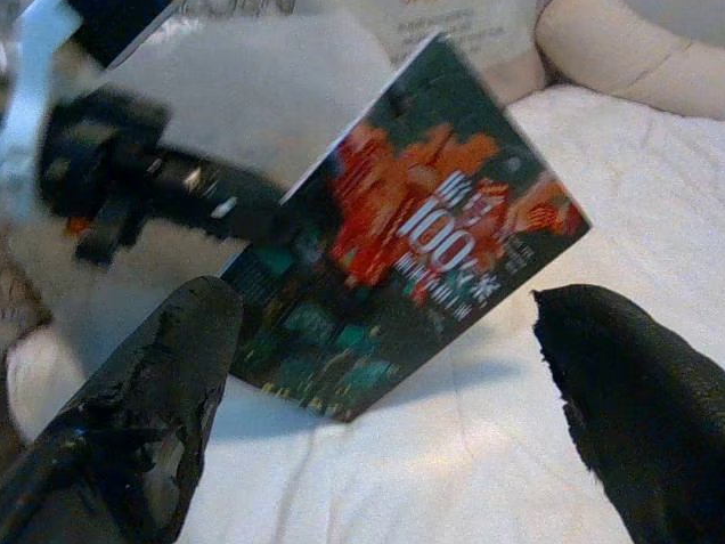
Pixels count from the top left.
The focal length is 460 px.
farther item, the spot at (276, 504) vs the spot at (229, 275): spot at (276, 504)
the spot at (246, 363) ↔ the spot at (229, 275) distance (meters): 0.063
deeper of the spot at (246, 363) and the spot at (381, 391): spot at (381, 391)
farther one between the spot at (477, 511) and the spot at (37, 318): spot at (37, 318)
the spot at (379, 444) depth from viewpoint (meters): 0.318
